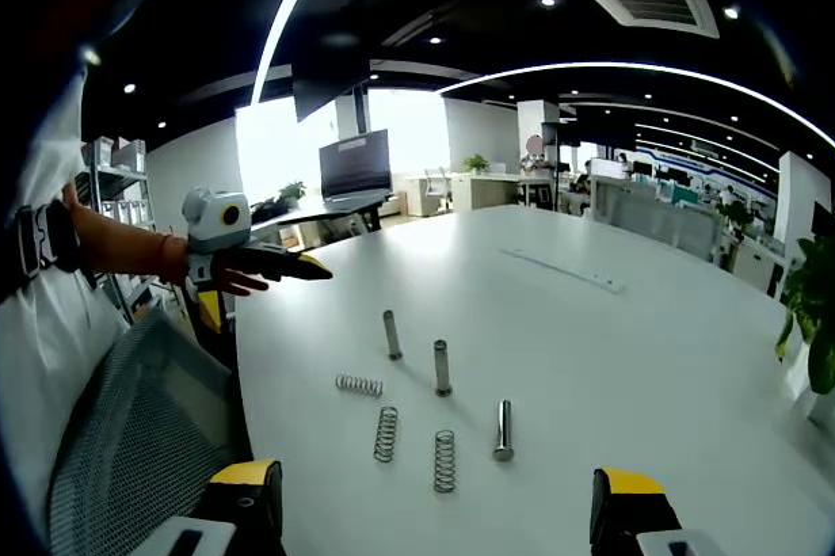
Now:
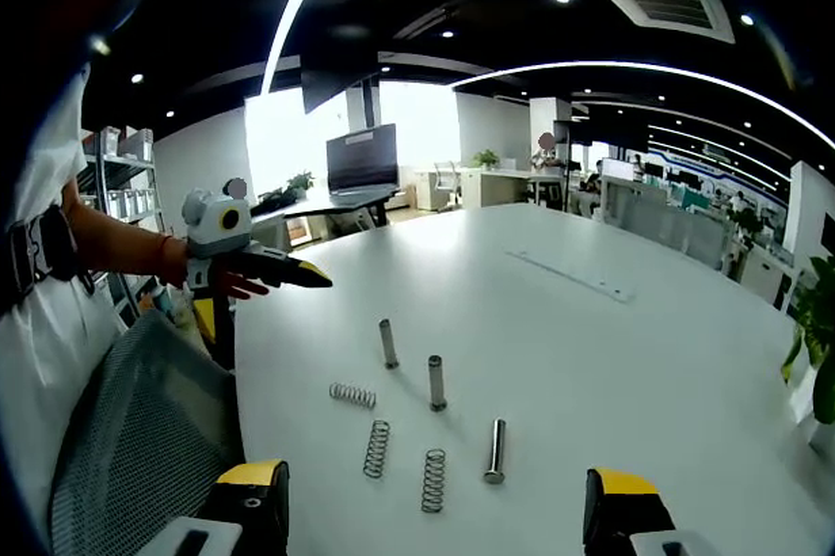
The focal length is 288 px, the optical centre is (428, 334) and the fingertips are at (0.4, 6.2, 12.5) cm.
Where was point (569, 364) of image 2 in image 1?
[568, 351]
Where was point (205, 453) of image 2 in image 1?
[207, 450]
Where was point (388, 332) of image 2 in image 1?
[391, 324]
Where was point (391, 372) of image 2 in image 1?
[394, 363]
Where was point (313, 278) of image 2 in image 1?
[314, 270]
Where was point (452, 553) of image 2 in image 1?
[465, 532]
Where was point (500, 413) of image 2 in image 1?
[503, 396]
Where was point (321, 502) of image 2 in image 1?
[332, 488]
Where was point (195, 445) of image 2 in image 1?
[197, 441]
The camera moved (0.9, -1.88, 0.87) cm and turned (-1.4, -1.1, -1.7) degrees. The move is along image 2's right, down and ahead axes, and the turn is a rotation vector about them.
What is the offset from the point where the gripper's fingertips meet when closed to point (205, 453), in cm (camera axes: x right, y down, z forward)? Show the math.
Match in image 1: (207, 450)
Lens distortion: too large to triangulate
Estimated depth: about 20.9 cm
Right of the camera: about -22.7 cm
Down from the camera: about 12.2 cm
Offset = (right, down, depth) - fingertips = (-22.7, 12.2, 20.9) - (0.4, 6.2, 12.5) = (-23.1, 6.0, 8.4) cm
Between the fingers? no
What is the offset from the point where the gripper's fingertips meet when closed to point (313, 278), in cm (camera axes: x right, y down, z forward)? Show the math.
Match in image 1: (314, 270)
Lens distortion: too large to triangulate
Estimated depth: about 29.3 cm
Right of the camera: about -12.5 cm
Down from the camera: about -6.1 cm
Offset = (right, down, depth) - fingertips = (-12.5, -6.1, 29.3) - (0.4, 6.2, 12.5) = (-12.9, -12.3, 16.8) cm
Between the fingers? no
